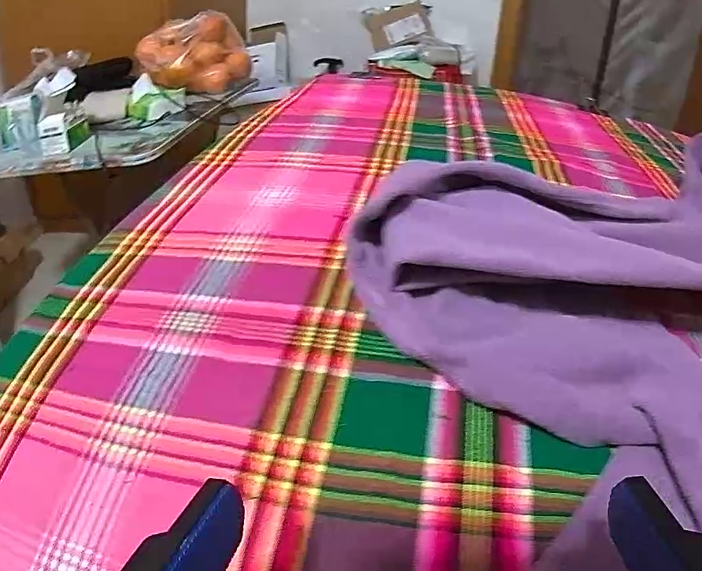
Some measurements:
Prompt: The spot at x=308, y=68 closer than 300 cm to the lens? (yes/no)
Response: Yes.

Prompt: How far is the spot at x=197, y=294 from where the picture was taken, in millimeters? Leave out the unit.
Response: 256

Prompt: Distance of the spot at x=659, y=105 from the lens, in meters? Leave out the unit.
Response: 1.697

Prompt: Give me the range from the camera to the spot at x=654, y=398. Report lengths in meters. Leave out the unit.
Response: 0.159

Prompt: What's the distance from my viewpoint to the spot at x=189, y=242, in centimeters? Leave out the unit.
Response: 30.0

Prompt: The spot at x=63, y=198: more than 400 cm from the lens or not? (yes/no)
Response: No.

